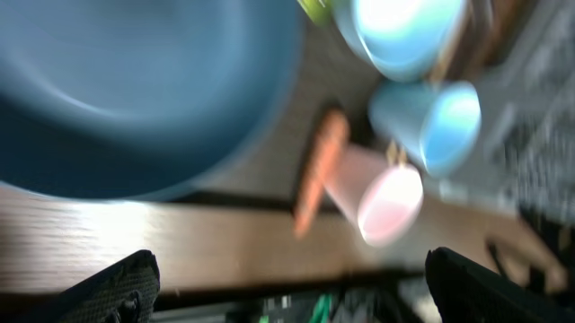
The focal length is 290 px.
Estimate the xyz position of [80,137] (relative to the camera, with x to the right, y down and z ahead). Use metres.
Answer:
(-0.137, -0.016, 0.190)

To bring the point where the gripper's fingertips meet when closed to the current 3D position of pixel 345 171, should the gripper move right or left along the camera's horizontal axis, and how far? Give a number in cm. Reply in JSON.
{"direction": "right", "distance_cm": 5.5}

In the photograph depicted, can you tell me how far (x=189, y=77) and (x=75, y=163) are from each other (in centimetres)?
9.6

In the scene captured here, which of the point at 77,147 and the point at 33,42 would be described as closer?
the point at 33,42

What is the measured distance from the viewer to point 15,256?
0.717 ft

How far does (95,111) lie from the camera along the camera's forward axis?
0.198 meters

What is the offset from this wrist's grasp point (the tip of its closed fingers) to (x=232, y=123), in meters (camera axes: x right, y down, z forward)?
(-0.043, -0.063, 0.127)

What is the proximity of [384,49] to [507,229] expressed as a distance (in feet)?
2.156

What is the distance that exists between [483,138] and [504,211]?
15.00 inches

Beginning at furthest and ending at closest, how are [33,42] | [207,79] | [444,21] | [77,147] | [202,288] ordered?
[202,288], [444,21], [207,79], [77,147], [33,42]

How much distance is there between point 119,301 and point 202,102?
17.4cm

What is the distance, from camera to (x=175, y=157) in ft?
0.699

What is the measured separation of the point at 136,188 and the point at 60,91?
0.255 ft

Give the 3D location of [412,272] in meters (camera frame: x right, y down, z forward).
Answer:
(0.231, 0.208, 0.545)

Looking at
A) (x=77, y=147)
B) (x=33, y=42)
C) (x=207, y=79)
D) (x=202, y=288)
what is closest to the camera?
(x=33, y=42)

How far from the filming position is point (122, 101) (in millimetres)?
204

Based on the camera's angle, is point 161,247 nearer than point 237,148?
No

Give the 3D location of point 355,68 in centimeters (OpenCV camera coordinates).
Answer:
(6.5, -9.3, 29.1)

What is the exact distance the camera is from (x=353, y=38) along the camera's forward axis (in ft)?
0.771

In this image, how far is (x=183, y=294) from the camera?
0.311m

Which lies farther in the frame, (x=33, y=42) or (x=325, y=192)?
(x=325, y=192)

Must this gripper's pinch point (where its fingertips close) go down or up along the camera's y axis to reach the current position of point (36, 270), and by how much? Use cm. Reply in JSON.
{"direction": "down", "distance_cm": 5.3}

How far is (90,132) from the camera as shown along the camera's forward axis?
0.194 metres

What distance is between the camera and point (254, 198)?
0.977ft

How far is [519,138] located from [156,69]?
39.3 cm

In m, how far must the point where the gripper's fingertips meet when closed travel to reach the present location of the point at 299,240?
0.274

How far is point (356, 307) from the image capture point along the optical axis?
1.470 feet
